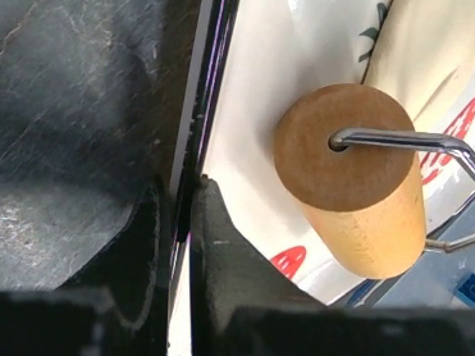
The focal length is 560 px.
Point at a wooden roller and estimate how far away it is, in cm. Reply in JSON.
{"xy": [355, 186], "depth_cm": 15.3}
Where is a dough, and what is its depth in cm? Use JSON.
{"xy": [426, 42], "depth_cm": 19.5}
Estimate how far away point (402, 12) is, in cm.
17.2
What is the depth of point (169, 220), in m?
0.112
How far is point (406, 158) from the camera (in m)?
0.150
